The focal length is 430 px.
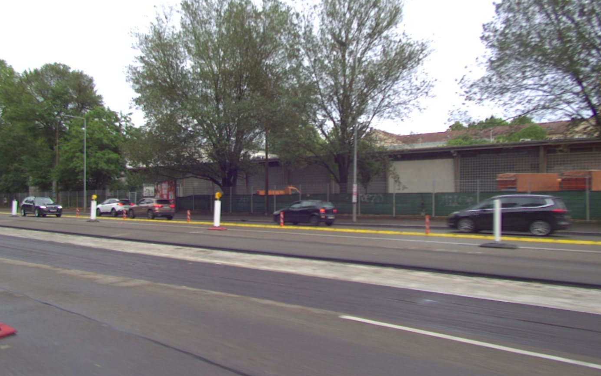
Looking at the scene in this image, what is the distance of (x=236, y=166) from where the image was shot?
36327 mm

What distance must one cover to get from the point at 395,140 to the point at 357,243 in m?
15.7

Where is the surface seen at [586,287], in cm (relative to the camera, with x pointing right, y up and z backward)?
(457, -155, -735)

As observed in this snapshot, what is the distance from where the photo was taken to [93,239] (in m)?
17.0

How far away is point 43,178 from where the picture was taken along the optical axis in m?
61.0

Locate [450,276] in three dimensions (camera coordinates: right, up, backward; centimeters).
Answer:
(287, -165, -859)

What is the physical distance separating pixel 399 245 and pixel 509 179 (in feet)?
65.5

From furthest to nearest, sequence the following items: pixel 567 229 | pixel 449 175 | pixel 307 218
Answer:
pixel 449 175 > pixel 307 218 > pixel 567 229

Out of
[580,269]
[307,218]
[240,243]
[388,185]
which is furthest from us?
[388,185]

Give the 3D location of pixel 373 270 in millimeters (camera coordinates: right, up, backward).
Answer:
(1523, -1700, -9295)

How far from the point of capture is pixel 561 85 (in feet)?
75.8

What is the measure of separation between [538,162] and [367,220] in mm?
14276

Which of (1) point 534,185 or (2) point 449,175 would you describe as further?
(2) point 449,175

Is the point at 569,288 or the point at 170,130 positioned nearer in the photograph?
the point at 569,288

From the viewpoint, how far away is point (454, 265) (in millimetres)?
9313

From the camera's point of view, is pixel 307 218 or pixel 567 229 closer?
pixel 567 229

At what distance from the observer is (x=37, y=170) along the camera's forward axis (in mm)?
61863

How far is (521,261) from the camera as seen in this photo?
376 inches

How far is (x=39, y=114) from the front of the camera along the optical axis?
56.8 metres

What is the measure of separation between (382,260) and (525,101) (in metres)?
19.0

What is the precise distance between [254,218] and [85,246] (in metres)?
19.6

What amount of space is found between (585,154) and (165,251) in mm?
30536

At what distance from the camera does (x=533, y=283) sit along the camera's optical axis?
765cm
